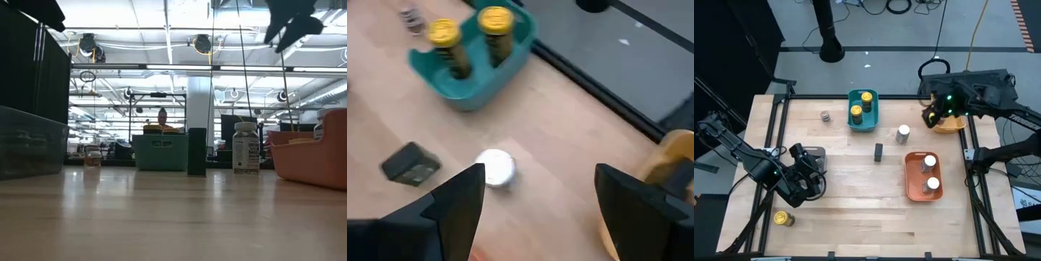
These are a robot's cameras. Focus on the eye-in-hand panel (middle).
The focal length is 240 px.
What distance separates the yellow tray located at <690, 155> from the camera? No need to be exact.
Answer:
30 cm
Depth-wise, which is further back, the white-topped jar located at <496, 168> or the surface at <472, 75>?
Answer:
The surface at <472, 75>
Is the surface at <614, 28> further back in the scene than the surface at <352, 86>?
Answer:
Yep
